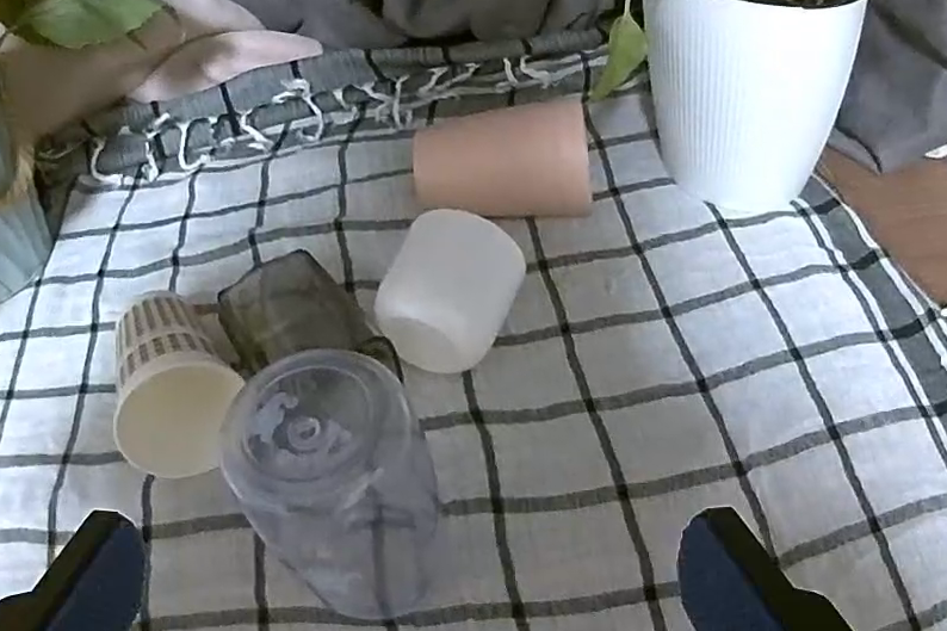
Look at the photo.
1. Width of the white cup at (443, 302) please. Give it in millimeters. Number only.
62
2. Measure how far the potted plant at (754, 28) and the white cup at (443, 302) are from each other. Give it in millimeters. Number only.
219
